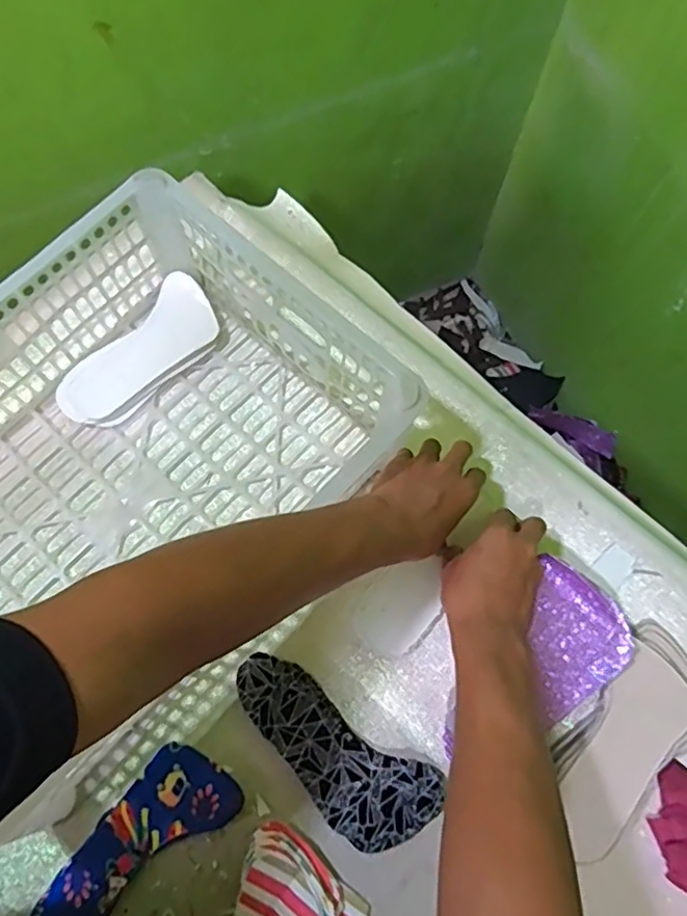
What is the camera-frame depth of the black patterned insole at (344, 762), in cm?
53.1
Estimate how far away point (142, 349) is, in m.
0.630
